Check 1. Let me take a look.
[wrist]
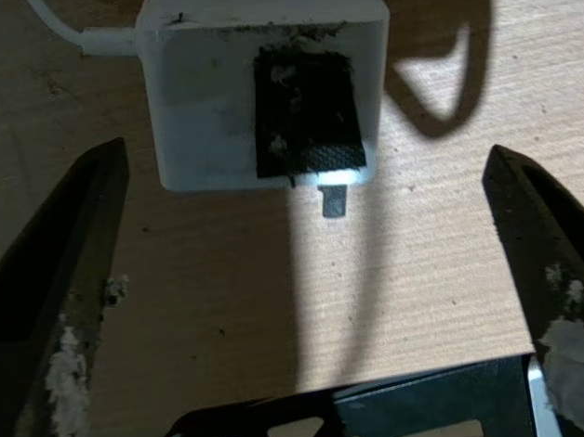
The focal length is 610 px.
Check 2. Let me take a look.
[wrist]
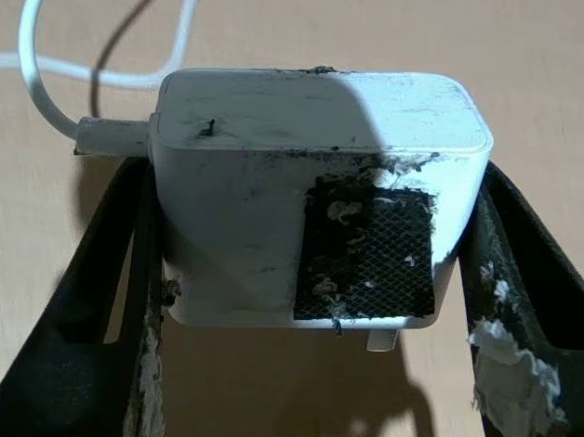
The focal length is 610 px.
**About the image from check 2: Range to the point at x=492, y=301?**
~0.099 m

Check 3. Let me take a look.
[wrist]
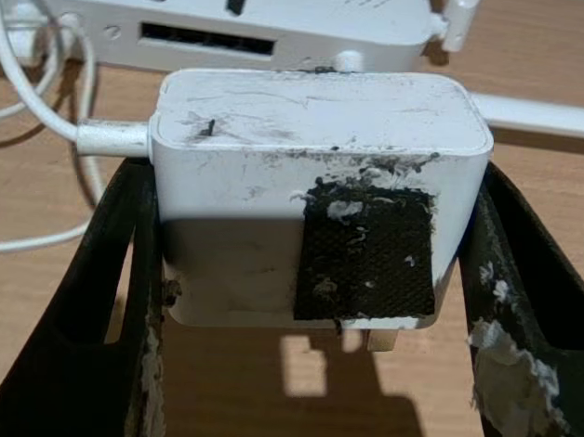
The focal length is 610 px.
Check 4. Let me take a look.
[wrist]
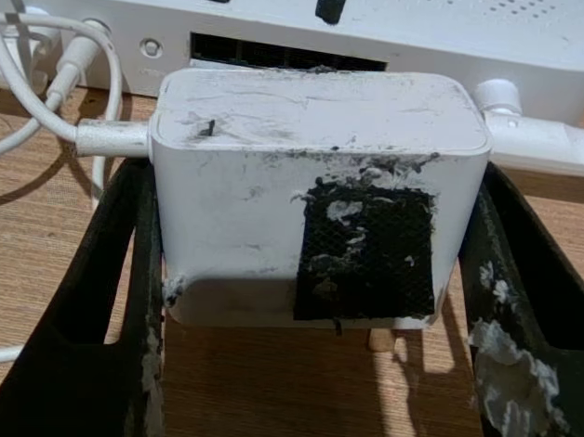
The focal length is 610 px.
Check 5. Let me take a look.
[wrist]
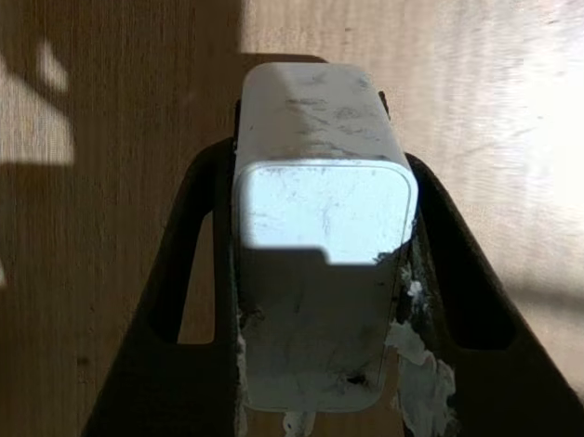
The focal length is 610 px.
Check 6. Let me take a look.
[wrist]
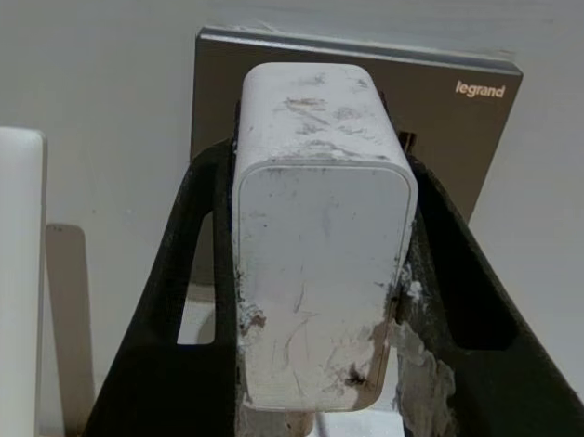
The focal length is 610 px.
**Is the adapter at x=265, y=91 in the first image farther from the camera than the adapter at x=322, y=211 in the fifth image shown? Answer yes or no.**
Yes

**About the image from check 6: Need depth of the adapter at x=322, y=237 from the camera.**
~0.102 m

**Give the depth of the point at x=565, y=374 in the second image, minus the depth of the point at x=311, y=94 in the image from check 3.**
-0.030 m

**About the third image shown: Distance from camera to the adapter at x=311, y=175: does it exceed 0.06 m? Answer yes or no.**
Yes

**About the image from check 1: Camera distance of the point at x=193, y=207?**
~0.196 m

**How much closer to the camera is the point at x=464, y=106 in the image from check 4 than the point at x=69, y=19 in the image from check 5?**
0.060 m

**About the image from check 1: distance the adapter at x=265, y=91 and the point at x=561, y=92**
~0.103 m

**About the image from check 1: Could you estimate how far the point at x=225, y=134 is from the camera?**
~0.143 m

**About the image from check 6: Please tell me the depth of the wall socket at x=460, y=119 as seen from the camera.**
~0.185 m

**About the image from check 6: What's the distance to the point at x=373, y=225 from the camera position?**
~0.101 m

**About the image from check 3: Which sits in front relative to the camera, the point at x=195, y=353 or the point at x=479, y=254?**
The point at x=479, y=254

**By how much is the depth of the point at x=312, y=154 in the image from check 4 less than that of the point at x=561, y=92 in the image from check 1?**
0.088 m

